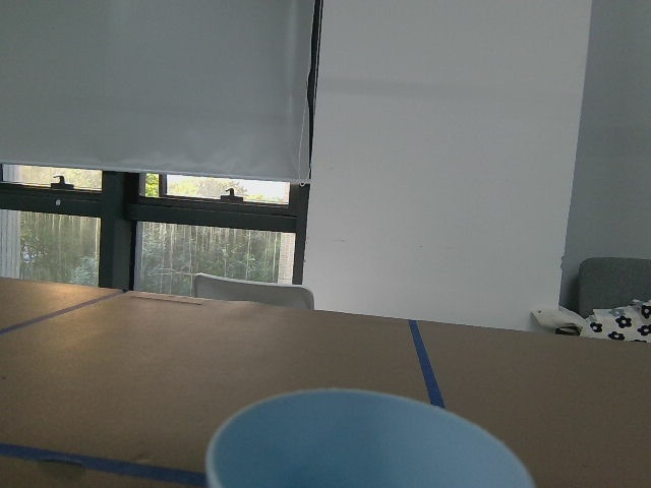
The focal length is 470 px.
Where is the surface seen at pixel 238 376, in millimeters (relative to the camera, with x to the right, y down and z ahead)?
(-70, 108, 378)

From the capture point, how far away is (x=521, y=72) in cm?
162.3

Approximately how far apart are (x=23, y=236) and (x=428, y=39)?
6.630 feet

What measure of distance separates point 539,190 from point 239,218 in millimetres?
1209

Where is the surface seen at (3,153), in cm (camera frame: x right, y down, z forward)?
(-139.0, -38.6, 201.6)

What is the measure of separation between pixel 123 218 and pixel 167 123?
0.479m

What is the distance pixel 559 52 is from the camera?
5.293 feet

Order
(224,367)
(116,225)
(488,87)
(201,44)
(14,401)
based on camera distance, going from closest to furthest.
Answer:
(14,401) < (224,367) < (488,87) < (201,44) < (116,225)

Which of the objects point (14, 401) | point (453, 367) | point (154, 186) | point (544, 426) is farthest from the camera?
point (154, 186)

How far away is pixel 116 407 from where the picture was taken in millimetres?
311

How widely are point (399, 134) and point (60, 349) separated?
1.429 m

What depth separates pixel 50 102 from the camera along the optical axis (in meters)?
1.992

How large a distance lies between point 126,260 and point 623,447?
2.140 m

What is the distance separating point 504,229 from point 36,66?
2017 mm

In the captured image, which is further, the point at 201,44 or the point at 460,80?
the point at 201,44

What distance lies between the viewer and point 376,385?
382 mm

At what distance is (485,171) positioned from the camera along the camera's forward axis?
1.648 metres

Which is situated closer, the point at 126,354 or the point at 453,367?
the point at 126,354

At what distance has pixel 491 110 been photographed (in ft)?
5.362

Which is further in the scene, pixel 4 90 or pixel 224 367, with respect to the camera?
pixel 4 90

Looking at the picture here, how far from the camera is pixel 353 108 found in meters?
1.670

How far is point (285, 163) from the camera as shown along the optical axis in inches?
76.03

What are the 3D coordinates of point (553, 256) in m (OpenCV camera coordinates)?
(0.804, 0.051, 1.653)
